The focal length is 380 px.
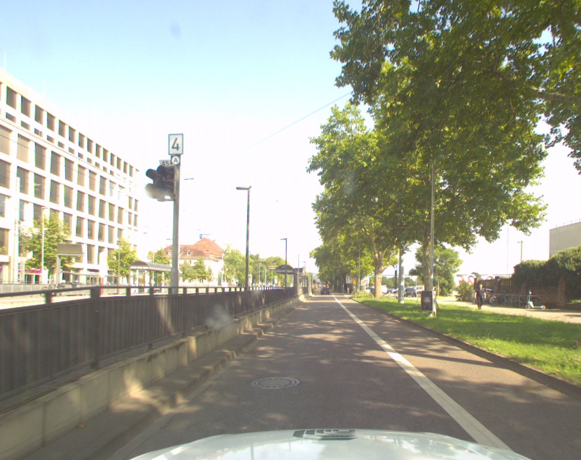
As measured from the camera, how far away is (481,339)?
8731 millimetres

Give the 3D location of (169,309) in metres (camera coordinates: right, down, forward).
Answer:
(-2.05, 1.34, 6.53)

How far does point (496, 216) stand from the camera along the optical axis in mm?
19903

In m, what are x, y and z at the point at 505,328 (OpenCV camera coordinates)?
(6.91, 3.08, 11.45)

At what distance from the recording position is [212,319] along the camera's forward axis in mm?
8979

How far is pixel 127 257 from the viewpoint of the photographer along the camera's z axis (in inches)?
2231

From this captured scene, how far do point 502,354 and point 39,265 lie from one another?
150ft

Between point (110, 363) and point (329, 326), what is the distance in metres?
10.6

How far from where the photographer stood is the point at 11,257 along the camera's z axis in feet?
151

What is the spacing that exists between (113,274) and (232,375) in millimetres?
55974

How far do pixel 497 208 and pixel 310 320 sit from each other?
41.4 feet

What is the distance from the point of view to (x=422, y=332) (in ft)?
38.8

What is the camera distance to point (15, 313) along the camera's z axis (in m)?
17.2

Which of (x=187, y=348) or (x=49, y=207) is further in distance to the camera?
(x=49, y=207)

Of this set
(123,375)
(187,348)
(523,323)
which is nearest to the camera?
(123,375)

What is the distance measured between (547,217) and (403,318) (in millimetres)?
11546

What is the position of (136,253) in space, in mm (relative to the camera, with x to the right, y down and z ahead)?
(-22408, 3656, 58043)

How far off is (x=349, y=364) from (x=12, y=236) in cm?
4196

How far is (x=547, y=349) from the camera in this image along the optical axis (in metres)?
7.41

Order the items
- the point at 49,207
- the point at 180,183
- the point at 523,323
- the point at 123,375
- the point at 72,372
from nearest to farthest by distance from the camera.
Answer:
the point at 72,372 < the point at 123,375 < the point at 180,183 < the point at 523,323 < the point at 49,207

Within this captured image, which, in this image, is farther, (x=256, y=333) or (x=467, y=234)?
(x=467, y=234)

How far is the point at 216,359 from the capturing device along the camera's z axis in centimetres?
727

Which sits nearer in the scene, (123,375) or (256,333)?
(123,375)
